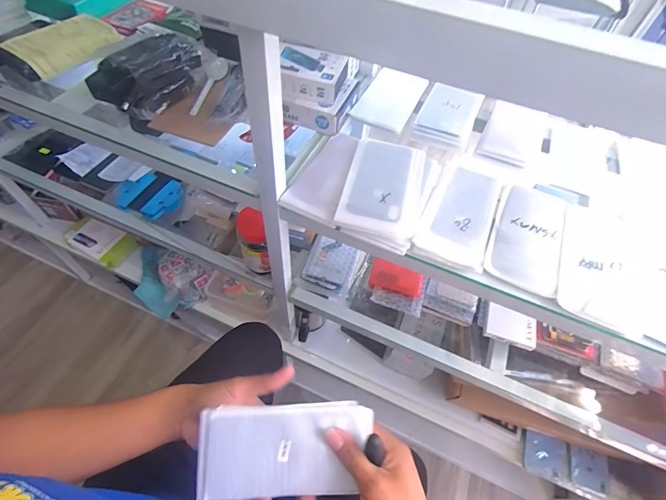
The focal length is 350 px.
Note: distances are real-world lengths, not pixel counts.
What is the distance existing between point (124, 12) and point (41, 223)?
2.139ft

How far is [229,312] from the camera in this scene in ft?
2.783

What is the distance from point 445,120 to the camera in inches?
21.16

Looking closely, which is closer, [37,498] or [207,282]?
[37,498]

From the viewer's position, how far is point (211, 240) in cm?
86.9

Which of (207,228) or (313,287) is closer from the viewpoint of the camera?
(313,287)

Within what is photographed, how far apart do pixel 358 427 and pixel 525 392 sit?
0.357 m

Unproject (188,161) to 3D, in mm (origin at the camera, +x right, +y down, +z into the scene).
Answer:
(-195, -120, 475)

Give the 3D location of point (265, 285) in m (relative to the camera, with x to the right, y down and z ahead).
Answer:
(-0.127, 0.066, 0.662)

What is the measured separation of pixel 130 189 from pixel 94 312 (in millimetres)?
662

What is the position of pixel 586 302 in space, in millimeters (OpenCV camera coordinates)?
(272, 57, 378)

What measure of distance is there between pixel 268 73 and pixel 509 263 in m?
0.324

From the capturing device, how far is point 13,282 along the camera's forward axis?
48.23 inches

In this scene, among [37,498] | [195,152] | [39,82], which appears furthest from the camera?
[39,82]

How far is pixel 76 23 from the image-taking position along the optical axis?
1.920ft

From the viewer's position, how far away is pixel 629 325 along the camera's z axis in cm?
36.7

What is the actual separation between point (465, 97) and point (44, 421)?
69.3 centimetres

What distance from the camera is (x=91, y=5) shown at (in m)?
0.655

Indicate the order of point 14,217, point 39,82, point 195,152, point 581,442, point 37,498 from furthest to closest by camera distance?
point 14,217 > point 581,442 > point 39,82 > point 195,152 > point 37,498

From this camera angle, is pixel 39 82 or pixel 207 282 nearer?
pixel 39 82

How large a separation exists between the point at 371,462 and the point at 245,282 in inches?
16.81

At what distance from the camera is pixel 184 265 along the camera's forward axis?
0.838 metres

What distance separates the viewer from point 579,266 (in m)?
0.407
